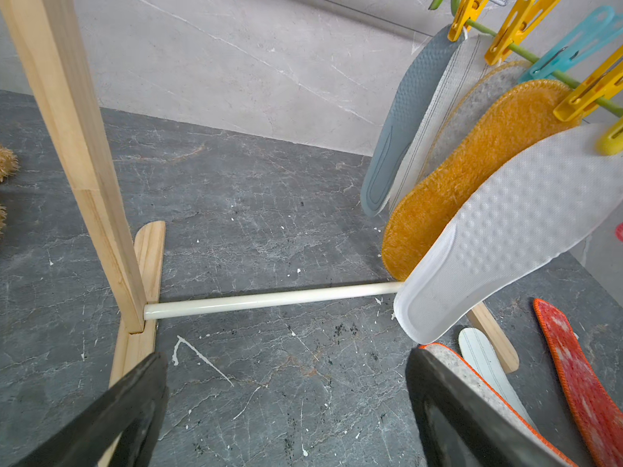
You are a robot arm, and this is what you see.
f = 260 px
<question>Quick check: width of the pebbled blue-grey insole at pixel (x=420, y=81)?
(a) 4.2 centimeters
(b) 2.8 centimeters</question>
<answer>(a) 4.2 centimeters</answer>
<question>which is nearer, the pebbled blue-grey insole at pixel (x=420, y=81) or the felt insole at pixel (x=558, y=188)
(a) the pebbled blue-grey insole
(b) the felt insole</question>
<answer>(b) the felt insole</answer>
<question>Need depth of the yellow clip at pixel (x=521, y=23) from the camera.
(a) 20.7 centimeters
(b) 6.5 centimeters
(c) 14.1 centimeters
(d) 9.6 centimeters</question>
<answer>(a) 20.7 centimeters</answer>
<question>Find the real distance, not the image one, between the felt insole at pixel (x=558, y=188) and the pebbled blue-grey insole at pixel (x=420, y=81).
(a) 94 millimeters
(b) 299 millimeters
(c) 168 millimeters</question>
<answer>(c) 168 millimeters</answer>
